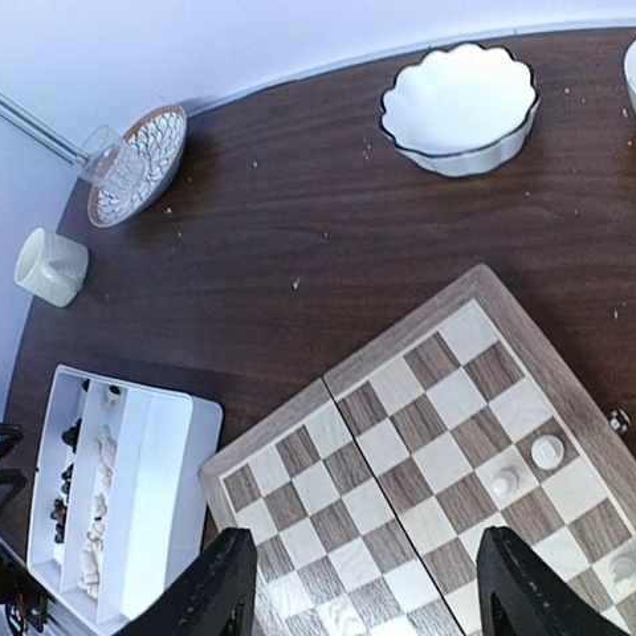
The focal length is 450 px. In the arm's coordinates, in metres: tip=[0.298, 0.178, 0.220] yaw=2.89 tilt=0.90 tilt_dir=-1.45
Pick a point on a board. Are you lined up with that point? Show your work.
Board: pixel (439, 410)
Spot straight below the gripper: (494, 511)
Offset right in the picture ≈ -0.032 m
Offset up in the picture ≈ 0.067 m
Picture right, in the arm's axes = (cos(yaw), sin(yaw)) = (cos(2.89), sin(2.89)) = (-0.969, 0.249)
Picture up, in the arm's axes = (-sin(yaw), cos(yaw)) = (-0.249, -0.969)
Move = offset right × picture right + offset up × picture up = -0.032 × (-0.969, 0.249) + 0.067 × (-0.249, -0.969) = (0.014, -0.073) m
Target = tip + move = (0.298, 0.178) + (0.014, -0.073) = (0.312, 0.105) m
Length of the move = √(0.014² + (-0.073)²) = 0.074 m
Lined up (within 0.02 m)? 0.074 ≥ 0.02, so no
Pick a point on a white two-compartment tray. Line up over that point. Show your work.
White two-compartment tray: pixel (164, 431)
Spot straight below the gripper: (494, 511)
Offset right in the picture ≈ -0.309 m
Offset up in the picture ≈ 0.069 m
Picture right, in the arm's axes = (cos(yaw), sin(yaw)) = (cos(2.89), sin(2.89)) = (-0.969, 0.249)
Picture up, in the arm's axes = (-sin(yaw), cos(yaw)) = (-0.249, -0.969)
Move = offset right × picture right + offset up × picture up = -0.309 × (-0.969, 0.249) + 0.069 × (-0.249, -0.969) = (0.282, -0.144) m
Target = tip + move = (0.298, 0.178) + (0.282, -0.144) = (0.580, 0.034) m
Length of the move = √(0.282² + (-0.144)²) = 0.317 m
Lined up before the move (within 0.02 m)? 0.317 ≥ 0.02, so no
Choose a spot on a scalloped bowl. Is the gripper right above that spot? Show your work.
Scalloped bowl: pixel (460, 109)
Spot straight below the gripper: (494, 511)
Offset right in the picture ≈ 0.014 m (measured parallel to the ground, though from here the point appears left of the landing spot)
Offset up in the picture ≈ 0.337 m
Picture right, in the arm's axes = (cos(yaw), sin(yaw)) = (cos(2.89), sin(2.89)) = (-0.969, 0.249)
Picture up, in the arm's axes = (-sin(yaw), cos(yaw)) = (-0.249, -0.969)
Move = offset right × picture right + offset up × picture up = 0.014 × (-0.969, 0.249) + 0.337 × (-0.249, -0.969) = (-0.097, -0.323) m
Target = tip + move = (0.298, 0.178) + (-0.097, -0.323) = (0.201, -0.145) m
Length of the move = √((-0.097)² + (-0.323)²) = 0.337 m
Lined up (within 0.02 m)? 0.337 ≥ 0.02, so no
